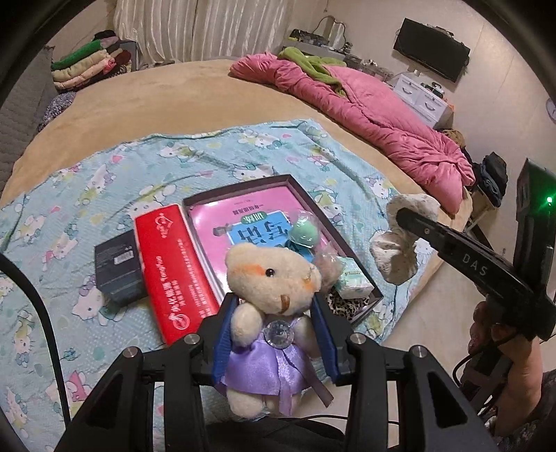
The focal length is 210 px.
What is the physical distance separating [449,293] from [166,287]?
1497 mm

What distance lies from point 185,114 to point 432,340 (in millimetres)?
1488

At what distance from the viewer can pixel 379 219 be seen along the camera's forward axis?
457 mm

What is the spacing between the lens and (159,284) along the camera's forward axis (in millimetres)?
204

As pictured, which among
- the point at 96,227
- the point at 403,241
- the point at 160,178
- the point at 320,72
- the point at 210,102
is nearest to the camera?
the point at 403,241

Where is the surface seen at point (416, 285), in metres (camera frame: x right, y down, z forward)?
(0.304, 0.092, 0.384)

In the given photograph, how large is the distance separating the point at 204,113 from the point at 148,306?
2.008 ft

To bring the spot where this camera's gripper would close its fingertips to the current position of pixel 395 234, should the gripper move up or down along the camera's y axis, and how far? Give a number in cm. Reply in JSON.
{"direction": "up", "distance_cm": 4.3}

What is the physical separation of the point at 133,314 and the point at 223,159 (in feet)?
1.26

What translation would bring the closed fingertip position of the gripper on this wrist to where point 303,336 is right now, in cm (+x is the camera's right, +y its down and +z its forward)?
(1.5, 1.5, -2.5)

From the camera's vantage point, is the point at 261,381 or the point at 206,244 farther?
the point at 206,244

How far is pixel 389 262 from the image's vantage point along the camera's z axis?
0.19 m

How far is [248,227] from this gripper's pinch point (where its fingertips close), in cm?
24.8

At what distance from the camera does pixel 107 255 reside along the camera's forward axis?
22.7 centimetres

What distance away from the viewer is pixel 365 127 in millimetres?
662

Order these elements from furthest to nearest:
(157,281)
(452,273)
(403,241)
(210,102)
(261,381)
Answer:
1. (452,273)
2. (210,102)
3. (157,281)
4. (403,241)
5. (261,381)

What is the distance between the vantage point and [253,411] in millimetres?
85

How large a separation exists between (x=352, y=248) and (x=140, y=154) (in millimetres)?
545

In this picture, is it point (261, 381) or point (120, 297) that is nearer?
point (261, 381)

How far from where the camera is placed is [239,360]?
0.310 ft

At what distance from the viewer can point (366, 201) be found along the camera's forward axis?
0.47 meters

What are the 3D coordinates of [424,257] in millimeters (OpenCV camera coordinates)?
(347, 32, 412)

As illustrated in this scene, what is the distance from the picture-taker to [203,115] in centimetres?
57.4

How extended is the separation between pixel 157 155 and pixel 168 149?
34 millimetres

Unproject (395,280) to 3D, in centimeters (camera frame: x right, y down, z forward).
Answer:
(11.9, 3.7, 18.6)

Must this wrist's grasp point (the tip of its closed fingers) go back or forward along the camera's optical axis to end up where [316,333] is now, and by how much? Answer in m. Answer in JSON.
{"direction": "back", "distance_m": 0.033}

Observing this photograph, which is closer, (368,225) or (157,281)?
(157,281)
